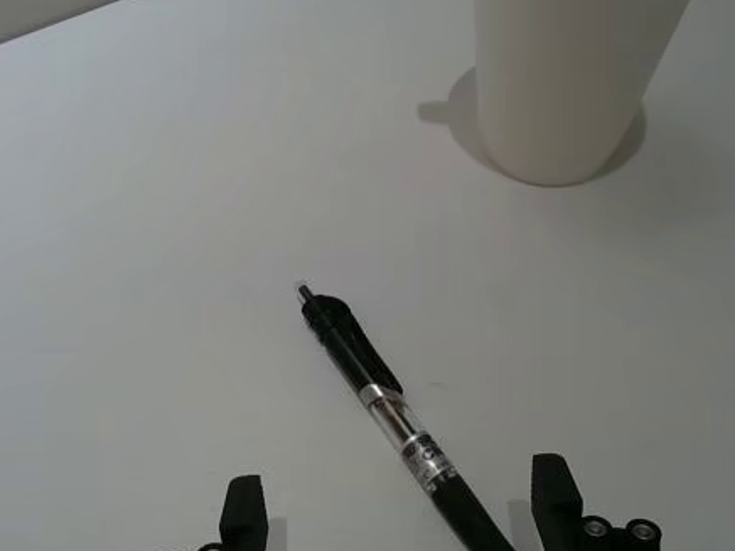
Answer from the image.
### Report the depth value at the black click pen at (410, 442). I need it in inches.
Depth: 9.9 inches.

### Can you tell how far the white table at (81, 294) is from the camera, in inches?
11.7 inches, roughly.

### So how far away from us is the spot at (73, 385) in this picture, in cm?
Approximately 27.4 centimeters.

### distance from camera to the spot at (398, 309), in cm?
Close to 29.2 centimeters.

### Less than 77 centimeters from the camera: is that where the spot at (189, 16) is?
Yes.

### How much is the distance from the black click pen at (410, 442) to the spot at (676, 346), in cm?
About 12.6 centimeters, straight-line.

